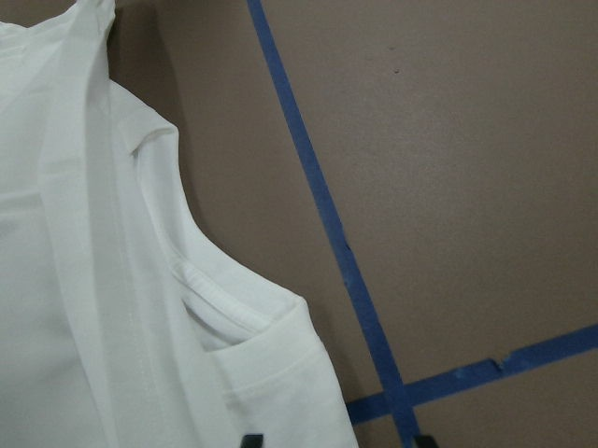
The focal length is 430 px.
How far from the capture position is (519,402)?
19.3 cm

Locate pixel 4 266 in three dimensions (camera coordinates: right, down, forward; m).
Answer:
(-0.179, 0.027, 0.261)

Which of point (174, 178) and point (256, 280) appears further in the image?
point (174, 178)

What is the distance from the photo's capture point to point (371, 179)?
0.253 meters

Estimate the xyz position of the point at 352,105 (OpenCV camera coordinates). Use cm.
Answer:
(3.4, -7.5, 27.7)

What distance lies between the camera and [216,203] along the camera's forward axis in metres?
0.260

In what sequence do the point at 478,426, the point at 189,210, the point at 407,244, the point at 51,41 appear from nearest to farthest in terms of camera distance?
the point at 478,426 < the point at 407,244 < the point at 189,210 < the point at 51,41

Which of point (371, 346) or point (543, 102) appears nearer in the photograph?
point (371, 346)

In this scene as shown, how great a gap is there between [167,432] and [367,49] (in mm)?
261

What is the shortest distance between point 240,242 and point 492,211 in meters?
0.140

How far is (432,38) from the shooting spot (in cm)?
29.1

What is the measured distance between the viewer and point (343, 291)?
0.227 metres

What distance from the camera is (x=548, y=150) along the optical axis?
0.806 feet

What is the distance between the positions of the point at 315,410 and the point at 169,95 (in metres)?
0.225

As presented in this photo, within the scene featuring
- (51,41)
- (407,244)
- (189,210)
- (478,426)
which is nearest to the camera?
(478,426)

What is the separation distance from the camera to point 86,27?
31.5cm

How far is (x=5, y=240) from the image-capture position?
0.269 meters

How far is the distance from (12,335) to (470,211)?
10.40 inches

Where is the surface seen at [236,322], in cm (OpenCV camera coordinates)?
(-3.3, 5.3, 22.7)

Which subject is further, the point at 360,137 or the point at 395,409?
the point at 360,137

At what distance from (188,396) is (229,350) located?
29 millimetres

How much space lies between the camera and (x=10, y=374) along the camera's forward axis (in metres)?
0.232

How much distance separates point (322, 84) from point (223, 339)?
17.4 cm
